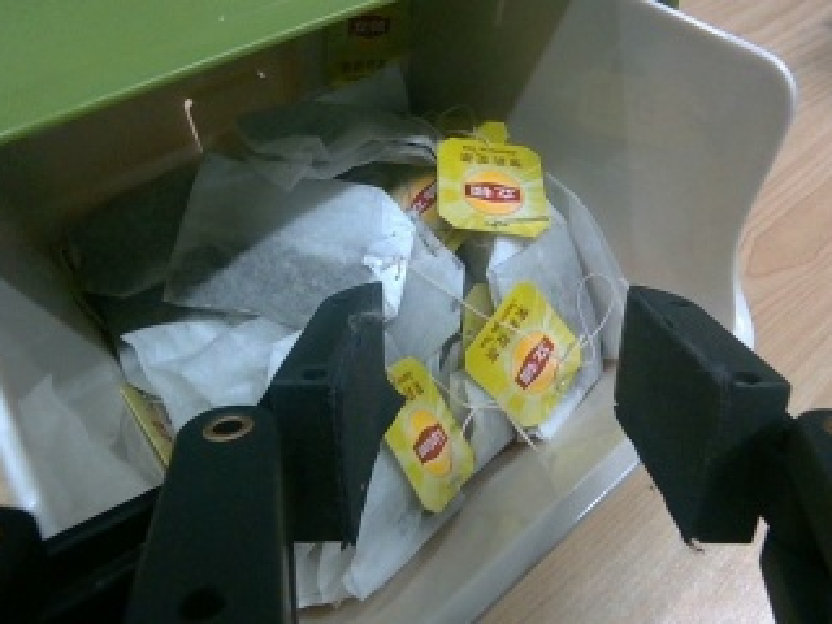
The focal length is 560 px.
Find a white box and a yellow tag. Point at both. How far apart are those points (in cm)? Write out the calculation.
White box: pixel (646, 100), depth ≈ 13.0 cm
Yellow tag: pixel (523, 352), depth ≈ 14.1 cm
Gap in the image plane ≈ 6.5 cm
Depth gap = 14.1 - 13.0 = 1.1 cm
Distance = √(gap in the image plane² + depth gap²) = √(6.5² + 1.1²) = 6.6 cm
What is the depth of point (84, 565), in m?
0.061
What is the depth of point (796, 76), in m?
0.321
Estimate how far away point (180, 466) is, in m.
0.063
